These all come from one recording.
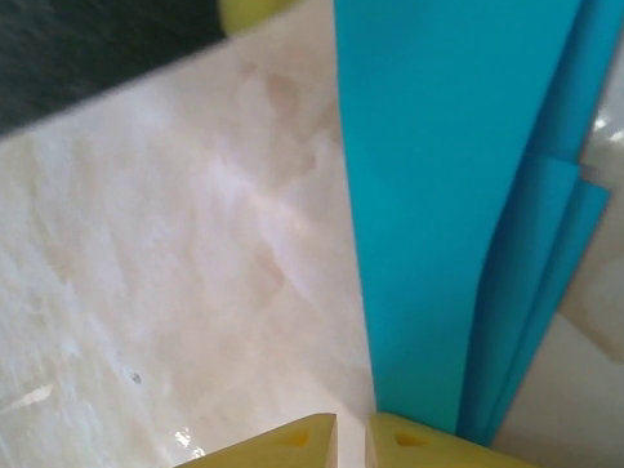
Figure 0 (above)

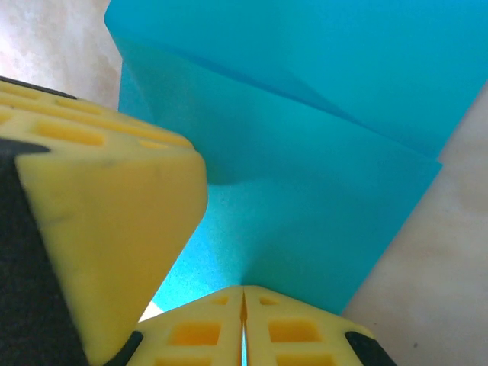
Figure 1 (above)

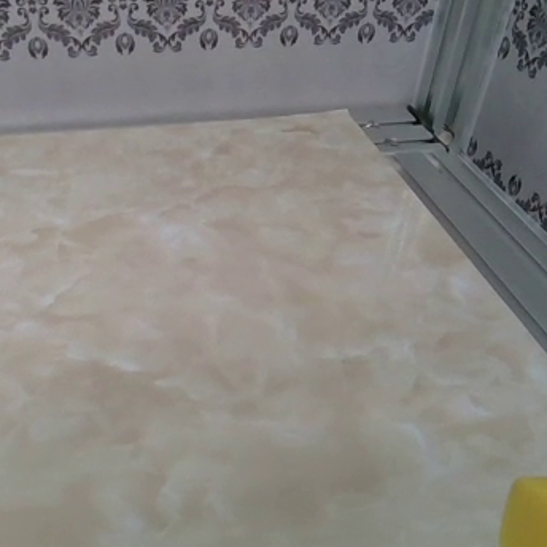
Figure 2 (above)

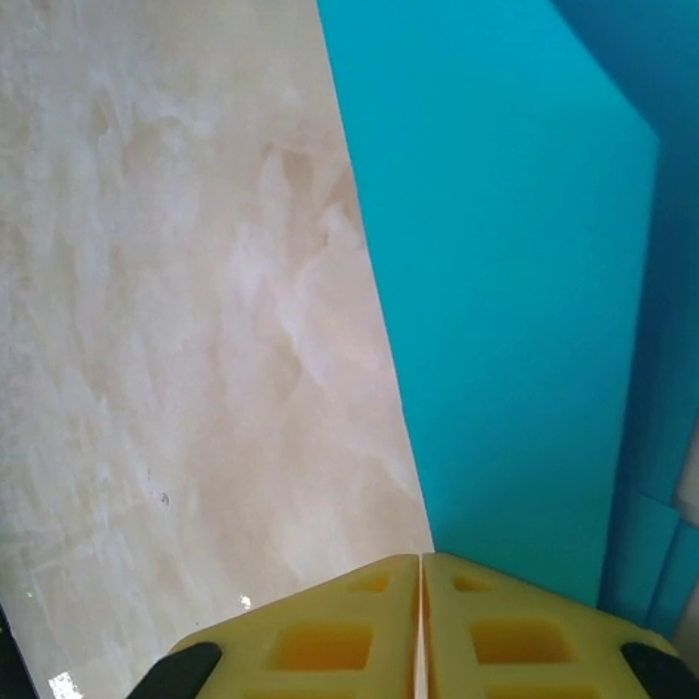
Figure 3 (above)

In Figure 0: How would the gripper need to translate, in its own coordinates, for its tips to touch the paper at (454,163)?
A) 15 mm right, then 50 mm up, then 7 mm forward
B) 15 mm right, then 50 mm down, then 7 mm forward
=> A
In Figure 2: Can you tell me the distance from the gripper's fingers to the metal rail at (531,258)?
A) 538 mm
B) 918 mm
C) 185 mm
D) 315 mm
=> D
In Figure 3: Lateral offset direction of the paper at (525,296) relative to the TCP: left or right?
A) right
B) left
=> A
